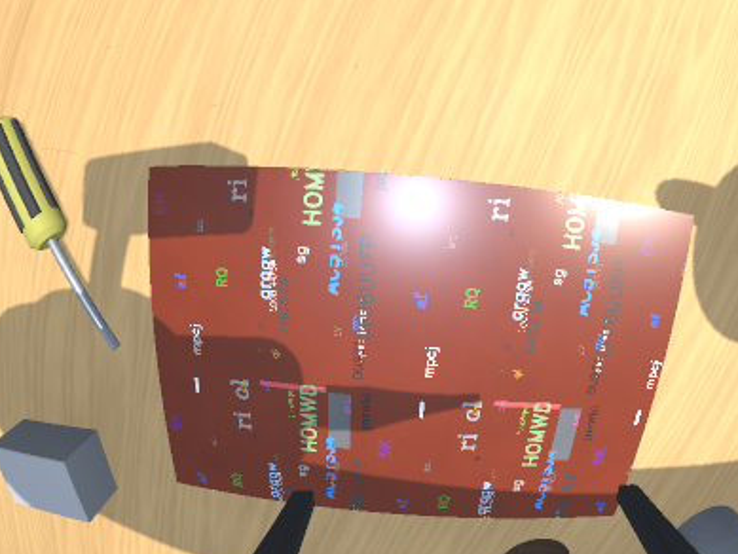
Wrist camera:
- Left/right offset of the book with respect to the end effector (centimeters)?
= 1.6 to the left
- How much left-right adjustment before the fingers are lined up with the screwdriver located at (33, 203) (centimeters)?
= 16.7 to the left
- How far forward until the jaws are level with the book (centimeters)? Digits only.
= 5.9
